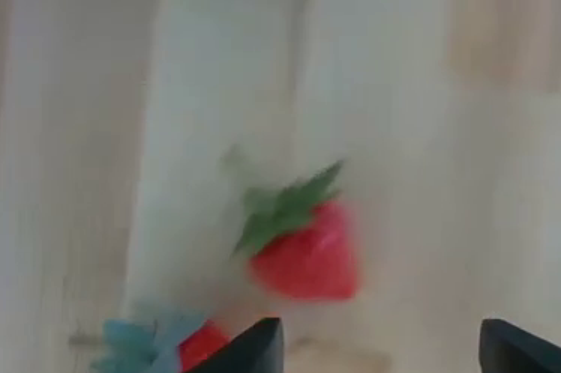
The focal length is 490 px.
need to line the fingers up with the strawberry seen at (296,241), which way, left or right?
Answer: left
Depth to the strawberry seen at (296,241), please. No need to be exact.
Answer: 6 inches
